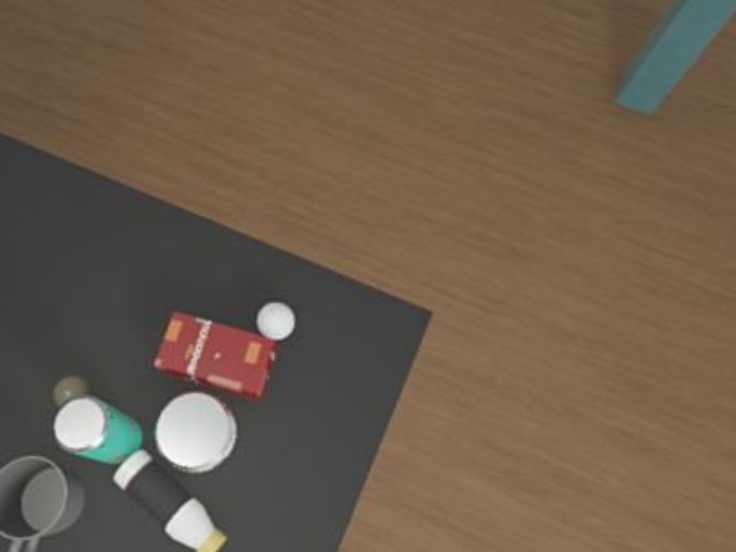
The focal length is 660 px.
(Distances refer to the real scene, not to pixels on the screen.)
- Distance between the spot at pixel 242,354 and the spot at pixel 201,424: 8.7 centimeters
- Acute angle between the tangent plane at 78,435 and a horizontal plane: 0 deg
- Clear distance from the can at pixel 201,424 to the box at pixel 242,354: 1.1 centimeters
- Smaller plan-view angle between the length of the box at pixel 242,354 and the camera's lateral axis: 14 deg
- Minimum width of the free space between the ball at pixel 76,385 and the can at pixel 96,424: 2.4 centimeters
